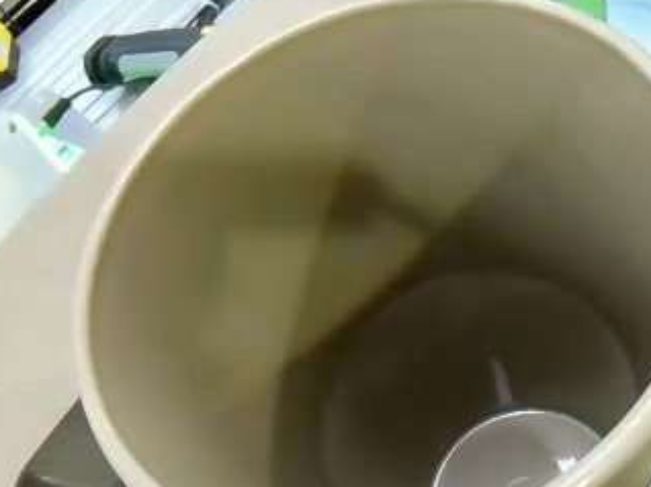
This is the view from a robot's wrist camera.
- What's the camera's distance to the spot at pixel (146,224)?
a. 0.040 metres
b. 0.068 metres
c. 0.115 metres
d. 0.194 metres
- c
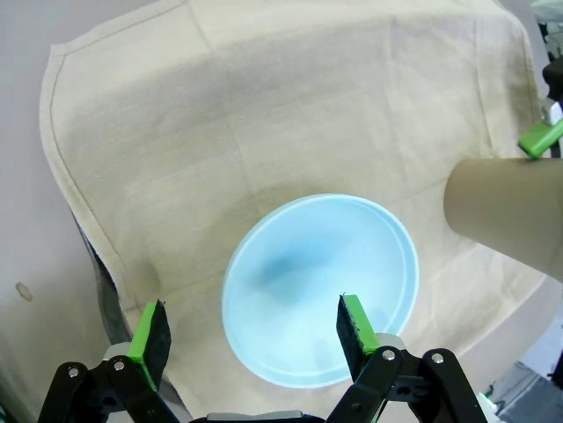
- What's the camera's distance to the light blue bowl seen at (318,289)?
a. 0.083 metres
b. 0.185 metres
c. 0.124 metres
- b
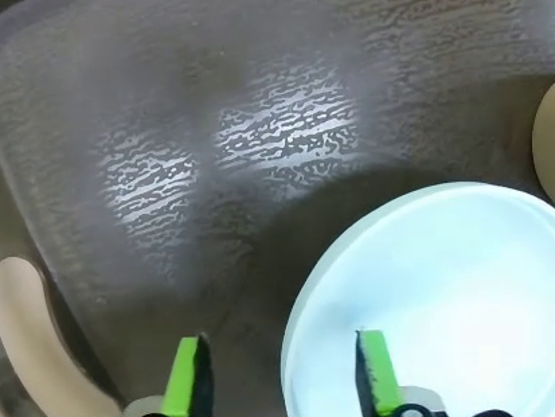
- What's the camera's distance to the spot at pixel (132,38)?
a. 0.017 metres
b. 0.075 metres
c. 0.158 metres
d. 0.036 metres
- c
